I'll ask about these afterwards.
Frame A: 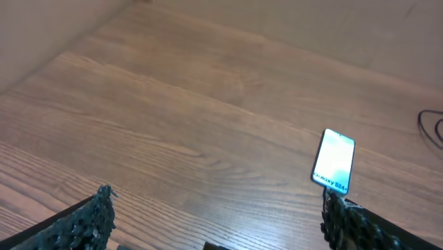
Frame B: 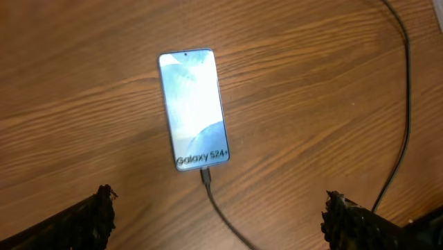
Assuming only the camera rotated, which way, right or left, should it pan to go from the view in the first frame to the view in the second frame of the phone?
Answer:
right
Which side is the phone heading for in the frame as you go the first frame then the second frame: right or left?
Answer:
left
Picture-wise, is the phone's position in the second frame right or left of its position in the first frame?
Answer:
left
